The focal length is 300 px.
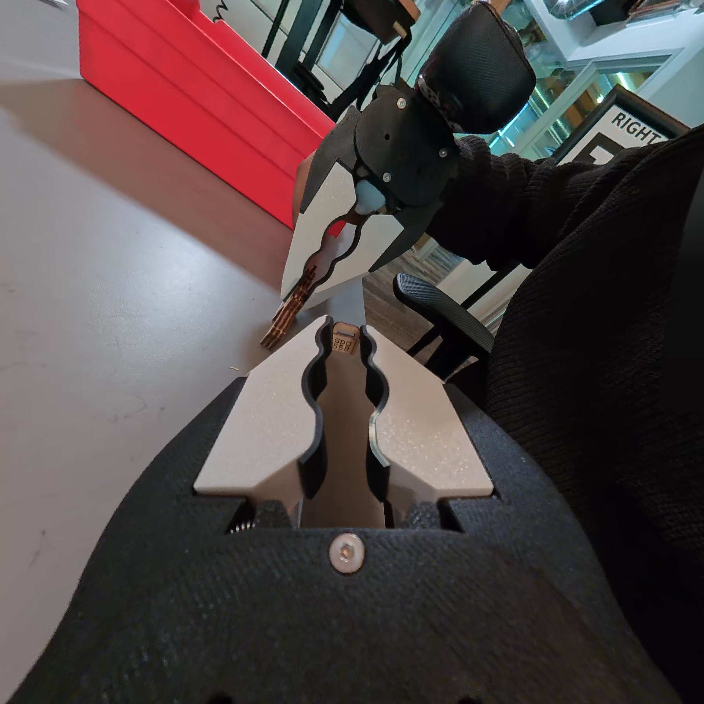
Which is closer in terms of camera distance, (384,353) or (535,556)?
(535,556)

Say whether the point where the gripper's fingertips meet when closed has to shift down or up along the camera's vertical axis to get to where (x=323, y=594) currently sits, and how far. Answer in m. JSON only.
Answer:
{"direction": "down", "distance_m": 0.052}

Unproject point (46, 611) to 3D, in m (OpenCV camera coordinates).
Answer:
(-0.092, 0.078, 0.089)

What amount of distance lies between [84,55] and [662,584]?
0.592 metres

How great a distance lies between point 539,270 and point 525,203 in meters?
0.110

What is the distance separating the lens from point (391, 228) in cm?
21.5

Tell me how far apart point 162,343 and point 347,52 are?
6.759 meters

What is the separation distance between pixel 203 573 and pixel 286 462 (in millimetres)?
25

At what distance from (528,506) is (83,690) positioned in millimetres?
75

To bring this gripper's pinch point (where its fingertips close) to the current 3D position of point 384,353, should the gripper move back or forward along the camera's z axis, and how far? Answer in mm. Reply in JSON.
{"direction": "back", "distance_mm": 44}

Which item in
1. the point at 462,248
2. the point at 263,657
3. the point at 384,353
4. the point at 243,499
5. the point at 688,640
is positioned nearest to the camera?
the point at 263,657

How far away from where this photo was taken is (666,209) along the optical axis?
215mm

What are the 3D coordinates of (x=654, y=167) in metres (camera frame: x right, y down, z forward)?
(0.240, -0.147, 0.234)

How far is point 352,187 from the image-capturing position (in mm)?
202

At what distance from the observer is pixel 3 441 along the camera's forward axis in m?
0.105

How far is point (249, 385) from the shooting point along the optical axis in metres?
0.093

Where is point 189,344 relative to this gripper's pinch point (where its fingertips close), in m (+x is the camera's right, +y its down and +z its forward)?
(-0.097, 0.010, 0.024)

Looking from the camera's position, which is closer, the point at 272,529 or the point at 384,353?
the point at 272,529

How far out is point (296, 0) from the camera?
3743mm

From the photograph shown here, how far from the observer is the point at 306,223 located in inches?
8.08

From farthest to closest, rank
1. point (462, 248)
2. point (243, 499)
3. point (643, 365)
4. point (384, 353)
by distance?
point (462, 248)
point (643, 365)
point (384, 353)
point (243, 499)

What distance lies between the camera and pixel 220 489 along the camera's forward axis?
64 mm

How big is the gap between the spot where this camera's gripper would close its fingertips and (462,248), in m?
0.310

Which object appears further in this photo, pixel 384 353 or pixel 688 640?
pixel 688 640

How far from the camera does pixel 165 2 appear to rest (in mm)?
242

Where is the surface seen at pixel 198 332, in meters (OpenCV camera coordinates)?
(-0.097, -0.012, 0.186)

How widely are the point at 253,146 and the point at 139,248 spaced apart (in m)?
0.184
